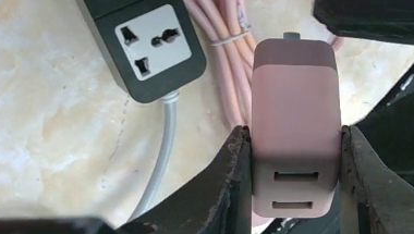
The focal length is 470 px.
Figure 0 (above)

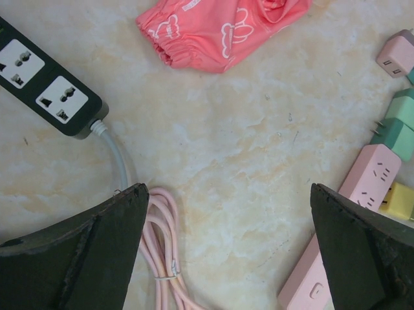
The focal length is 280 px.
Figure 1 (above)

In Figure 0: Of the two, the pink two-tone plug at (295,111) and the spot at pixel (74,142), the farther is the spot at pixel (74,142).
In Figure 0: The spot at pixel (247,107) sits 319 millimeters from the camera.
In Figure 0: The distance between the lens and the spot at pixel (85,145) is 306 millimeters.
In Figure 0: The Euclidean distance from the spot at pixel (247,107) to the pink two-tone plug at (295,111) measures 187 millimeters.
